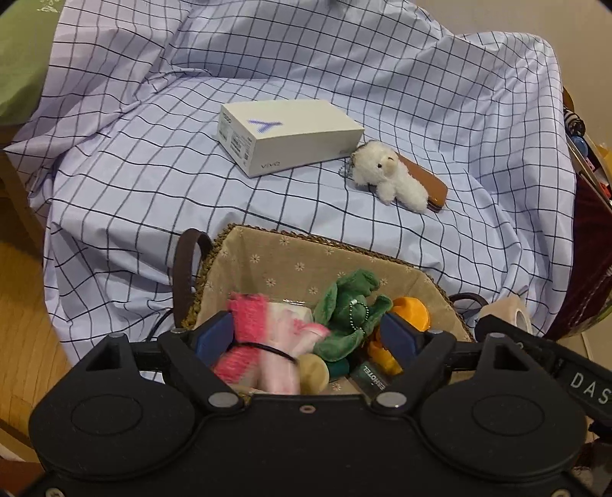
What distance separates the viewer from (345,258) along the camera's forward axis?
0.961 ft

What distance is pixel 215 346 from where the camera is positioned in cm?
10.8

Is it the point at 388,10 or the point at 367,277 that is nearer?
the point at 367,277

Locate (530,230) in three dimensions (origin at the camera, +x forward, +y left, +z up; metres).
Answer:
(0.371, -0.370, 0.032)

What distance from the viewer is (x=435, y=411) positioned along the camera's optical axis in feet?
0.171

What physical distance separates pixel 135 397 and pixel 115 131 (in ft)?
1.245

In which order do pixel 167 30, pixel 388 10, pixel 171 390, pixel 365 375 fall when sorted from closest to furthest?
pixel 171 390 → pixel 365 375 → pixel 167 30 → pixel 388 10

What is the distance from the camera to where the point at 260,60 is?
18.30 inches

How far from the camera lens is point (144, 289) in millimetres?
276

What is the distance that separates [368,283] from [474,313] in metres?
0.201

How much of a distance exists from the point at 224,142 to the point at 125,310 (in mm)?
233

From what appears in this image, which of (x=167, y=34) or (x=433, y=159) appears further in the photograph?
(x=433, y=159)

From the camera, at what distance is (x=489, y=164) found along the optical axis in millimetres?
447

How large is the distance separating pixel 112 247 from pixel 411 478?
0.302 meters

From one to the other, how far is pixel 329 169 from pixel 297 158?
5.6cm

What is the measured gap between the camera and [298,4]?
37.9 centimetres

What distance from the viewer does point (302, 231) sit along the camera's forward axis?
291 mm

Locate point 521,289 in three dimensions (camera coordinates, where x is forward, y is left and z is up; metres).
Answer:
(0.326, -0.306, -0.058)

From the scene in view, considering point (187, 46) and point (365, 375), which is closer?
point (365, 375)

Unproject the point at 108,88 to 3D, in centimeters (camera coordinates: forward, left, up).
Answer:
(29.6, 30.1, 24.1)

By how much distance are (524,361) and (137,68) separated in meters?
0.537

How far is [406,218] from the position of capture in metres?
0.335

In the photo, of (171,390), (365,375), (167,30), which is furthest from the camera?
(167,30)
